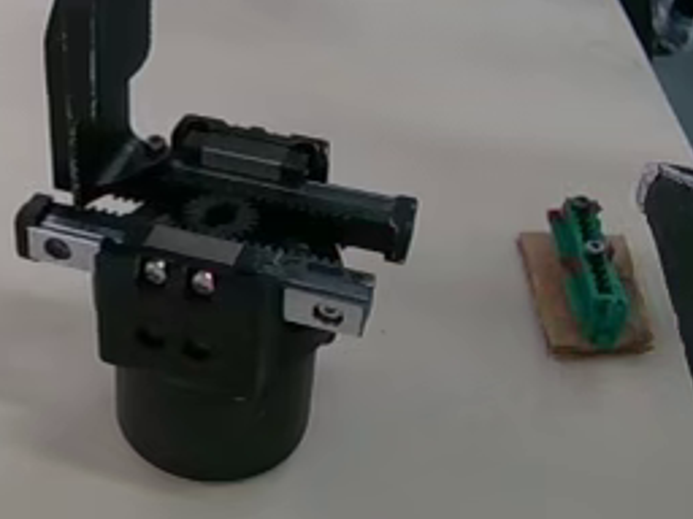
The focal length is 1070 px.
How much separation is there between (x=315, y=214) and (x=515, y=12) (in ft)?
0.837

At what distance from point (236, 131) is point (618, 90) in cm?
21.3

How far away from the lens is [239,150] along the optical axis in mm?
242

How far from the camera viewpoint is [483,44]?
0.432m

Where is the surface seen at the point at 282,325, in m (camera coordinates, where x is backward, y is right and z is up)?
(-0.223, -0.014, -0.013)

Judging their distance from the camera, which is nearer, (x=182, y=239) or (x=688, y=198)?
(x=688, y=198)

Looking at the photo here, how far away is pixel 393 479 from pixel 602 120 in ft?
0.621

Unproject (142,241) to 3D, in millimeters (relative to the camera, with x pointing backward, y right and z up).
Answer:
(-214, -41, 4)

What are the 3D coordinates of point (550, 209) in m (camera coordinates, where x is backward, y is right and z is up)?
(-0.330, 0.059, 0.016)

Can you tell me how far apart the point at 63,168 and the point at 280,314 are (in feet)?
0.176

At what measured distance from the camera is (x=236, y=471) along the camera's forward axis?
9.89 inches

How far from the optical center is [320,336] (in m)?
0.233

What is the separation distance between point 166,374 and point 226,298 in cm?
2.3

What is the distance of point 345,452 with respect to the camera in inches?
10.43

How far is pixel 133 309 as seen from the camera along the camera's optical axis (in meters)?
0.214

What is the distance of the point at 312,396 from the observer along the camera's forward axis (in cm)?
27.8

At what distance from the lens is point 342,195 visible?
0.238 metres

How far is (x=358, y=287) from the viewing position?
219mm
